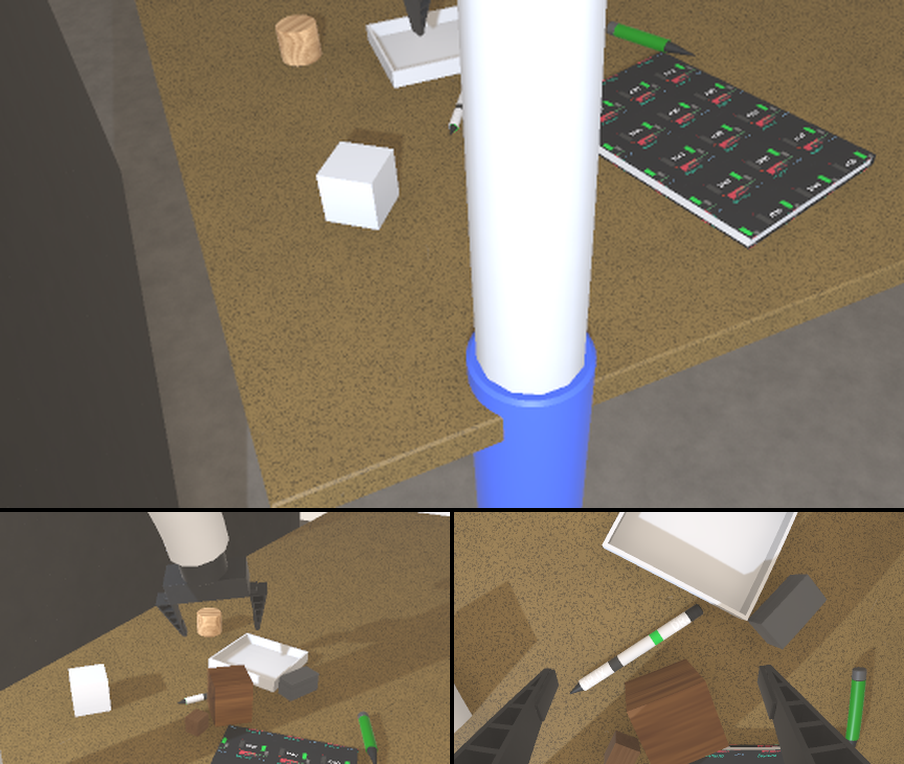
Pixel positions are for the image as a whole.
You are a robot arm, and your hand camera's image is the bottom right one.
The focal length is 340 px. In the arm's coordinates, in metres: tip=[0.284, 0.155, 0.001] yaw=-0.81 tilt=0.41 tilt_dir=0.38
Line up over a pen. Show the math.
Pen: pixel (638, 649)
Going straight down, the gripper lands at: (642, 642)
Offset right in the image ≈ -0.003 m
Offset up in the image ≈ -0.005 m
Image right, in the arm's axes = (cos(yaw), sin(yaw)) = (cos(-0.81), sin(-0.81)) = (0.689, -0.724)
Image up, in the arm's axes = (-sin(yaw), cos(yaw)) = (0.724, 0.689)
Move = offset right × image right + offset up × image up = -0.003 × (0.689, -0.724) + (-0.005) × (0.724, 0.689) = (-0.006, -0.001) m
Target = tip + move = (0.284, 0.155) + (-0.006, -0.001) = (0.278, 0.154) m
Length of the move = √((-0.006)² + (-0.001)²) = 0.006 m
Lined up before the move (within 0.02 m)? 0.006 < 0.02, so yes
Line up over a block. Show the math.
Block: pixel (674, 716)
Going straight down, the gripper lands at: (642, 642)
Offset right in the image ≈ 0.014 m
Offset up in the image ≈ -0.039 m
Image right, in the arm's axes = (cos(yaw), sin(yaw)) = (cos(-0.81), sin(-0.81)) = (0.689, -0.724)
Image up, in the arm's axes = (-sin(yaw), cos(yaw)) = (0.724, 0.689)
Move = offset right × image right + offset up × image up = 0.014 × (0.689, -0.724) + (-0.039) × (0.724, 0.689) = (-0.019, -0.037) m
Target = tip + move = (0.284, 0.155) + (-0.019, -0.037) = (0.265, 0.118) m
Length of the move = √((-0.019)² + (-0.037)²) = 0.042 m
Lined up before the move (within 0.02 m)? 0.042 ≥ 0.02, so no
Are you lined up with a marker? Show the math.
Marker: pixel (856, 704)
Going straight down, the gripper lands at: (642, 642)
Offset right in the image ≈ 0.201 m
Offset up in the image ≈ -0.075 m
Image right, in the arm's axes = (cos(yaw), sin(yaw)) = (cos(-0.81), sin(-0.81)) = (0.689, -0.724)
Image up, in the arm's axes = (-sin(yaw), cos(yaw)) = (0.724, 0.689)
Move = offset right × image right + offset up × image up = 0.201 × (0.689, -0.724) + (-0.075) × (0.724, 0.689) = (0.084, -0.197) m
Target = tip + move = (0.284, 0.155) + (0.084, -0.197) = (0.368, -0.042) m
Length of the move = √(0.084² + (-0.197)²) = 0.214 m
Lined up (within 0.02 m)? 0.214 ≥ 0.02, so no
